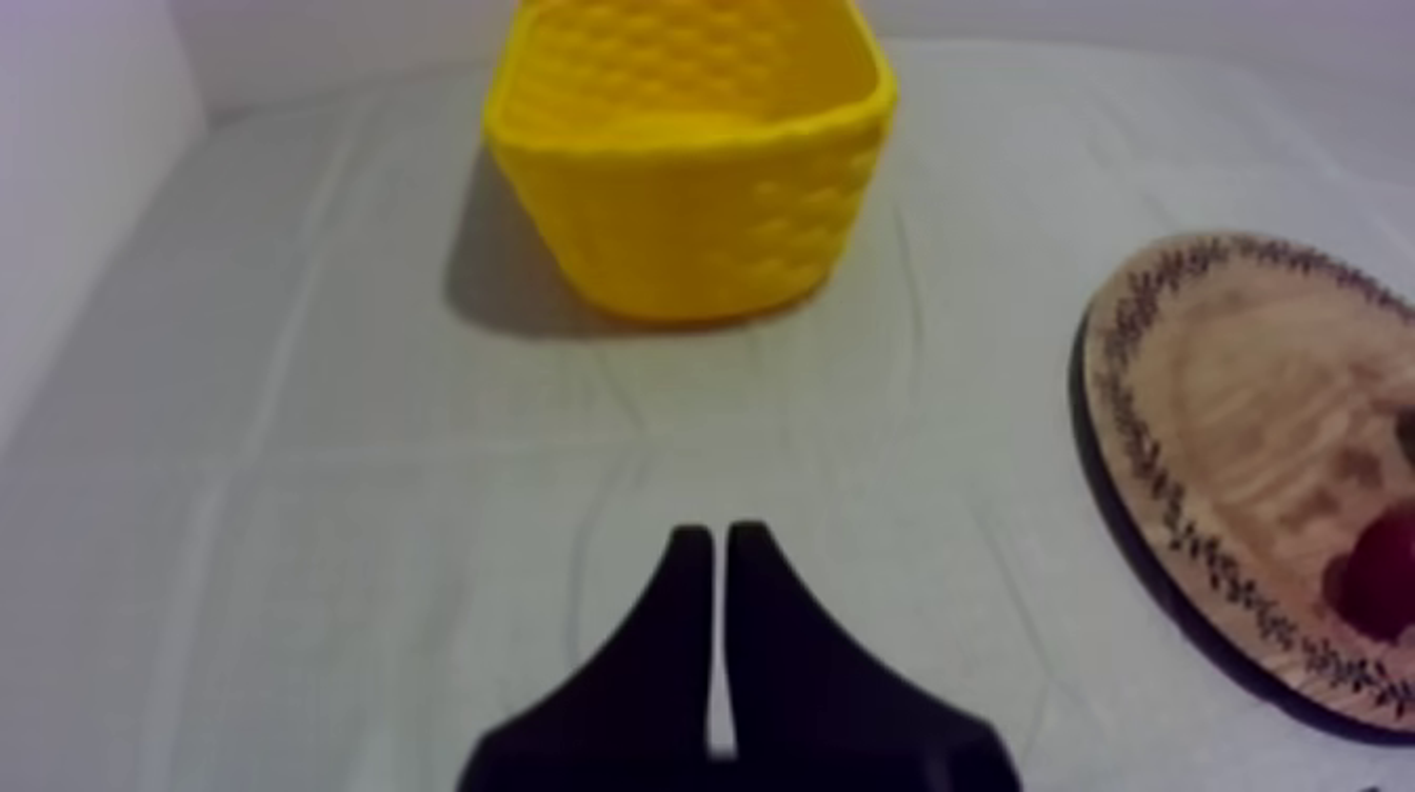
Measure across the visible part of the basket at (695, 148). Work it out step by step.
True size ~ 17.1 cm
Opposite edges: (495, 163), (877, 163)
Size in the image = 877 - 495 = 382 px
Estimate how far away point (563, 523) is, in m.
0.337
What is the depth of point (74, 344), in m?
0.442
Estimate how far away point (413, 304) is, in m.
0.439
